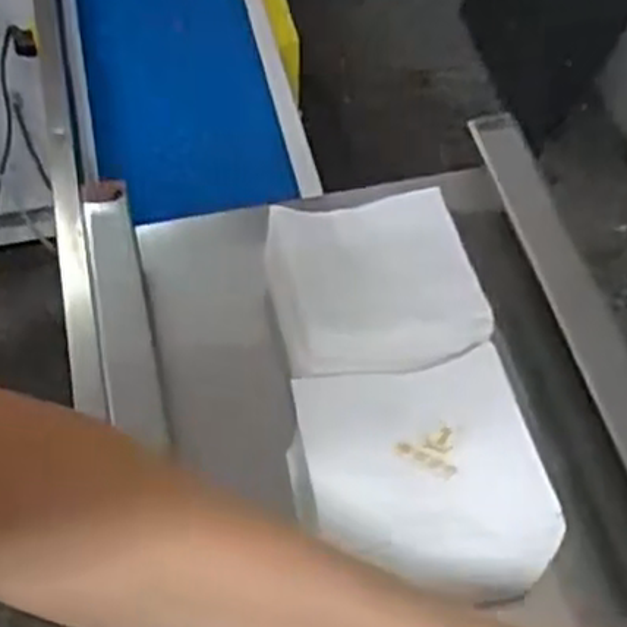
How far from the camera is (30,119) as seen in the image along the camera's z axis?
61.94 inches

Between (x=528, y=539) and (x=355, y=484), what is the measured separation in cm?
9.0

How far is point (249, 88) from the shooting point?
1378 millimetres

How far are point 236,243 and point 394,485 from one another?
303mm

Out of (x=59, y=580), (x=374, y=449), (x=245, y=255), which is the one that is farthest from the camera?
(x=245, y=255)

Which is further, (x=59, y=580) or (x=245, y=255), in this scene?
(x=245, y=255)

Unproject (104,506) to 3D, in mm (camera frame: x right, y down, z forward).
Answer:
(-80, 74, 359)

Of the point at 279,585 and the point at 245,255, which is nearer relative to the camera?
the point at 279,585

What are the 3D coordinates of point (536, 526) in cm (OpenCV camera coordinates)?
(10.9, 10.6, 47.8)

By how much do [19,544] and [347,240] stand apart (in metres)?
0.312

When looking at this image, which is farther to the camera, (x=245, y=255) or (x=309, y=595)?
(x=245, y=255)

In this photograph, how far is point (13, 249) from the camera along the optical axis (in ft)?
6.051

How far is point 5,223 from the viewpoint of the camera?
1.740m

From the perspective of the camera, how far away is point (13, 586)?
0.369 metres

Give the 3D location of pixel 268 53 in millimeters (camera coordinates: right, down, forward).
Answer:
(-63, -336, 1323)

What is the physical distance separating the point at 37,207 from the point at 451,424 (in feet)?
4.316

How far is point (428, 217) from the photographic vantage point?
2.005ft

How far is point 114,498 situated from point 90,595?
0.043 m

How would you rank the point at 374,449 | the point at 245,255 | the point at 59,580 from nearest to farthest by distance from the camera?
the point at 59,580 → the point at 374,449 → the point at 245,255

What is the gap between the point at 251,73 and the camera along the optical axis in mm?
1365

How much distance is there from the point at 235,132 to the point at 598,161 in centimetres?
89.1

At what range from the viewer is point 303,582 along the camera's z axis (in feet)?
1.215

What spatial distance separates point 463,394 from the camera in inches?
21.31
